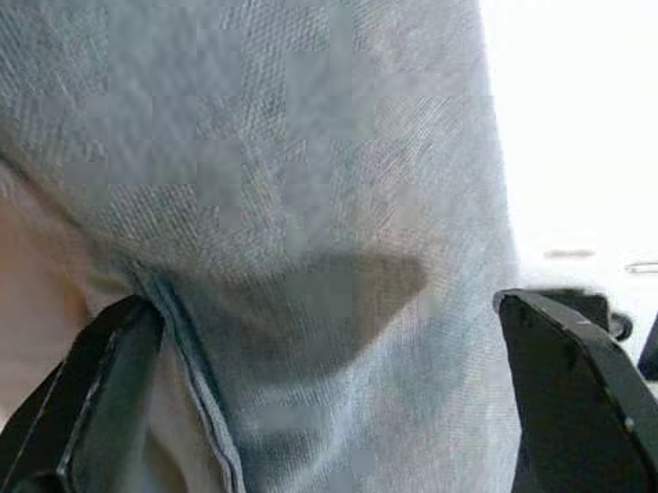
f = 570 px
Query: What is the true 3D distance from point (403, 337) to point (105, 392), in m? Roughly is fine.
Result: The distance is about 0.07 metres.
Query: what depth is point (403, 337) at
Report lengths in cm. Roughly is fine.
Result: About 13 centimetres.
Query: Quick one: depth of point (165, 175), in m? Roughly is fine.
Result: 0.08 metres from the camera.
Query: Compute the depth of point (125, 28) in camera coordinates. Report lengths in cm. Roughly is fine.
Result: The camera is 7 centimetres from point (125, 28).
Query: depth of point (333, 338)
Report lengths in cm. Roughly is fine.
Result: Point (333, 338) sits about 11 centimetres away.
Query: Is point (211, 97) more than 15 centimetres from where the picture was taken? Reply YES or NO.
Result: NO
